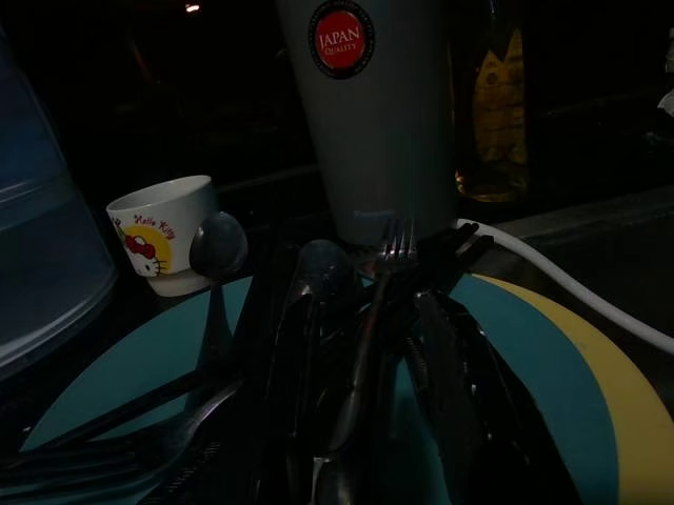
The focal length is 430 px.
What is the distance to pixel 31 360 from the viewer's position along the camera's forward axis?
297 mm

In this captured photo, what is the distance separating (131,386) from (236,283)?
0.084 meters

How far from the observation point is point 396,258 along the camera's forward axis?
249 millimetres

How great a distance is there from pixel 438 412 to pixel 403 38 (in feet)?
0.829

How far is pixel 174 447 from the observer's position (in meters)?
0.162

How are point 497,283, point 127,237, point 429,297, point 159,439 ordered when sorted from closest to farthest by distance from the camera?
point 429,297 → point 159,439 → point 497,283 → point 127,237

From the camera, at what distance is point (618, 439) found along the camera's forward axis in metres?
0.129

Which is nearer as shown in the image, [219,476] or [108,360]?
[219,476]

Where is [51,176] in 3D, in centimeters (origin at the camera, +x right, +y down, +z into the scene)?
(-21.3, -5.6, 32.4)

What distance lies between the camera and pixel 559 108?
17.02 inches

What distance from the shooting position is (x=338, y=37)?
0.275 m

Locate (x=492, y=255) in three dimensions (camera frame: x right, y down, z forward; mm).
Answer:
(129, 4, 346)

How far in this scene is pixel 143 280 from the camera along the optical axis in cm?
38.4

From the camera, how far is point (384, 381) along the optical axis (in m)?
0.175

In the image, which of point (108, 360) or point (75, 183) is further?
point (75, 183)

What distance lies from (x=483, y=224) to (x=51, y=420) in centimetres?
31.6

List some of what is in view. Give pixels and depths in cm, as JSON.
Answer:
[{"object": "fork", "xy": [383, 263], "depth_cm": 24.6}]

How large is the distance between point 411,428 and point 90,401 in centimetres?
14.1
